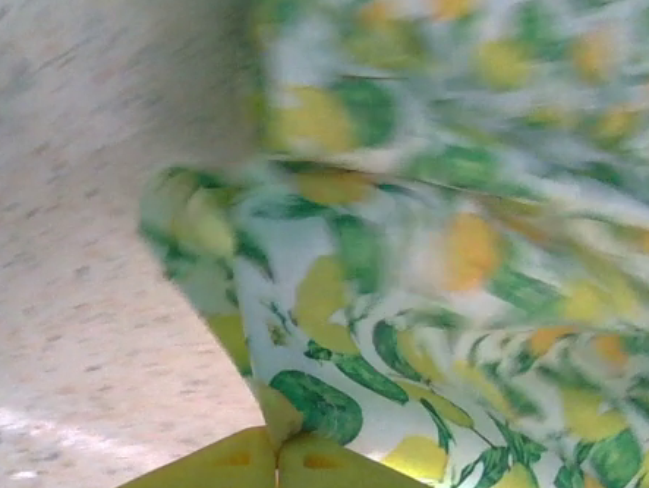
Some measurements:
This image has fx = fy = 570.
Determine whether point (19,56) is positioned at a distance of less than 10 cm from the camera. no
Work out whether point (164,475) or point (100,8) is the more distant one. point (100,8)
how far away is point (175,348) from the camera in this shot 20.7 cm
Tell me the distance from the viewpoint to point (531,419). 17.9 cm
